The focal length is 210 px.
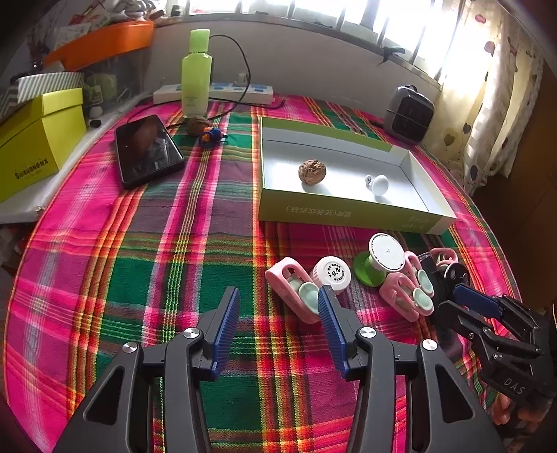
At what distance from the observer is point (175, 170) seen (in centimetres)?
20.4

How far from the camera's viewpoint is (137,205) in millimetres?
169

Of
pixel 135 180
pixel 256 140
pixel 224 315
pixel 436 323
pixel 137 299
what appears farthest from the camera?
pixel 256 140

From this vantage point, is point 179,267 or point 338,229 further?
point 338,229

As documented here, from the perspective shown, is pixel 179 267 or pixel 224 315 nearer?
pixel 224 315

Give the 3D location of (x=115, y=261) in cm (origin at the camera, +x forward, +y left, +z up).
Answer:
(13.4, 12.9, -2.0)

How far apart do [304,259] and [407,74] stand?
0.74 m

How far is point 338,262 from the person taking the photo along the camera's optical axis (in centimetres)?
14.8

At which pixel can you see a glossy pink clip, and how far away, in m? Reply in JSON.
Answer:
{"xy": [293, 296], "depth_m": 0.127}

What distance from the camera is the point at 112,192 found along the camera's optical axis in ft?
0.57

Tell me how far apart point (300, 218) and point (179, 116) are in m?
0.29

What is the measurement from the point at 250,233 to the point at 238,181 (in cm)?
6.8

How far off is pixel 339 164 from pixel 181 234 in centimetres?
21.1

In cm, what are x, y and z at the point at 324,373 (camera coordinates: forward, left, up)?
(11.7, -3.0, -8.8)

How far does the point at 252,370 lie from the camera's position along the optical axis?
4.40 inches

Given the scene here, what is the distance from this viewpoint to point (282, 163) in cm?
23.9

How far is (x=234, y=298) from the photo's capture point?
0.347 feet

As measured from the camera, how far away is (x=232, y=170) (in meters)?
0.22
